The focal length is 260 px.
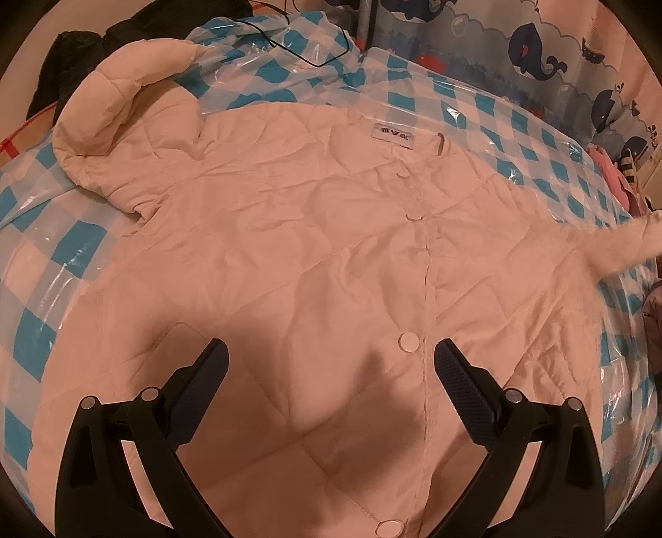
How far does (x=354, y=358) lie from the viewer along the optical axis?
14.2 cm

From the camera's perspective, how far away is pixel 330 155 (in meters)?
0.264

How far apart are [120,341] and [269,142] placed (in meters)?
0.245

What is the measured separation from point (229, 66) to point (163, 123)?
200mm

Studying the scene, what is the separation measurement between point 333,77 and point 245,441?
1.866ft

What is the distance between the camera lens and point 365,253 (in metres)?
0.183

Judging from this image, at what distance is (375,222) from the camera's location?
8.06 inches

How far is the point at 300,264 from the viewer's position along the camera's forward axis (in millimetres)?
171

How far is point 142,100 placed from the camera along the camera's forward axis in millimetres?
192

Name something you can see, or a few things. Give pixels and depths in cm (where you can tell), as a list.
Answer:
- cream quilted jacket (314, 248): 18.0 cm
- whale-print curtain (538, 61)
- dark garment (70, 61)
- blue-and-white checked plastic sheet (54, 265)
- dark cable (325, 63)

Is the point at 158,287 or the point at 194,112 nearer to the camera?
the point at 158,287

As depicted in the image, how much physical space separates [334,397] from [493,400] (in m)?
0.088

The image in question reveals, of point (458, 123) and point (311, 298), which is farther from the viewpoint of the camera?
point (458, 123)

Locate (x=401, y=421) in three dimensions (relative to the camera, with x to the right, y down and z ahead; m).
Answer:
(0.041, 0.088, 0.124)

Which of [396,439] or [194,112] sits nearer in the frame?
[396,439]

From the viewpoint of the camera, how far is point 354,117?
1.122 feet

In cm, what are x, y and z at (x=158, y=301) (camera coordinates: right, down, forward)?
(-11.2, 2.2, 14.0)

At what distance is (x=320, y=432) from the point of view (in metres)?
0.116
